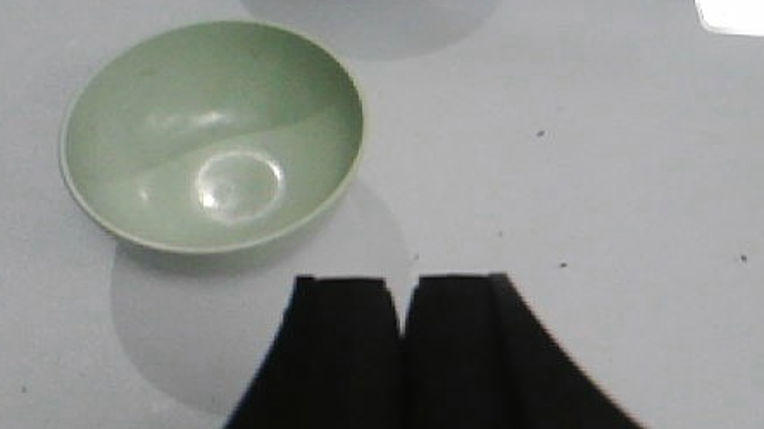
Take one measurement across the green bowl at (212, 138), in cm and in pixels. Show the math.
Real span ≈ 13.6 cm
Edge pixels: (62, 137), (361, 137)
Span in the image = 361 − 62 = 299 px
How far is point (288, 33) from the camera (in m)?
0.430
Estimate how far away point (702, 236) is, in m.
0.427
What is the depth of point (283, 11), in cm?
51.9
